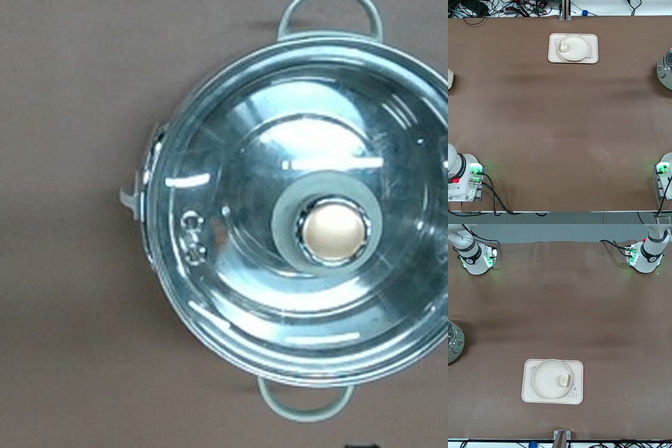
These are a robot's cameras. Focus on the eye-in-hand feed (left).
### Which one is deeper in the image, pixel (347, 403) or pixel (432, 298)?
pixel (347, 403)

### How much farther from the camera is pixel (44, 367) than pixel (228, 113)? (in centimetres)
12.4

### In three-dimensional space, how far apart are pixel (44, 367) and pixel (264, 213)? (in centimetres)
25.0

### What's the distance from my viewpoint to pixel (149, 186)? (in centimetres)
50.5

